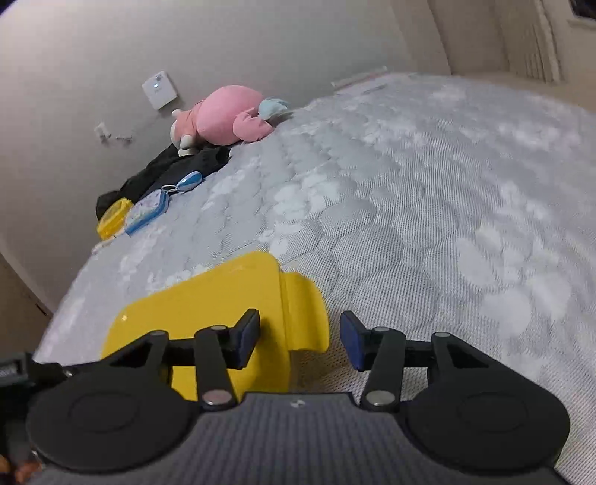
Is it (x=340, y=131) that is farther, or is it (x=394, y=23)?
(x=394, y=23)

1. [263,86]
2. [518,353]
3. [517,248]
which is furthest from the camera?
[263,86]

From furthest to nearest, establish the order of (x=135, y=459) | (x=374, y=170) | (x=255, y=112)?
(x=255, y=112) → (x=374, y=170) → (x=135, y=459)

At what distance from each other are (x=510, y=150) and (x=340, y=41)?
1013 millimetres

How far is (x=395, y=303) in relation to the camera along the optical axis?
8.31 inches

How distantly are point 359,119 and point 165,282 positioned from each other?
56.9 centimetres

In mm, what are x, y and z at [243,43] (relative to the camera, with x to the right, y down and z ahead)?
(-234, -883, 918)

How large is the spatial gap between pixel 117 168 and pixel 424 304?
146.2 cm

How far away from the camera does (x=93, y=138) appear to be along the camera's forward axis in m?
1.026

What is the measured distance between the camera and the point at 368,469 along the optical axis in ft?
0.124

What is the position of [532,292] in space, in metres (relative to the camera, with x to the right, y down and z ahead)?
(0.181, 0.031, 0.155)

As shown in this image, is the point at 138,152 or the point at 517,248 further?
the point at 138,152

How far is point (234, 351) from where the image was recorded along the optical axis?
0.093m

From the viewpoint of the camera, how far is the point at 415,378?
5.53 inches

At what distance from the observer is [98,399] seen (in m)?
0.046

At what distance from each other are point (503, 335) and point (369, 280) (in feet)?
0.416

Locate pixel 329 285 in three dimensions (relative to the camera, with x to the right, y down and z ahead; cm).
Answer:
(2.9, 3.1, 25.6)

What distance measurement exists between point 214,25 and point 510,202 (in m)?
1.246

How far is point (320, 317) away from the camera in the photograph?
0.506 feet

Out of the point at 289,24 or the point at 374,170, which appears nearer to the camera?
the point at 374,170

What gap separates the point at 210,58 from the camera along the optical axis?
93.5cm

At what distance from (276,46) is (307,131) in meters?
0.600

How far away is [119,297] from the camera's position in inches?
16.37
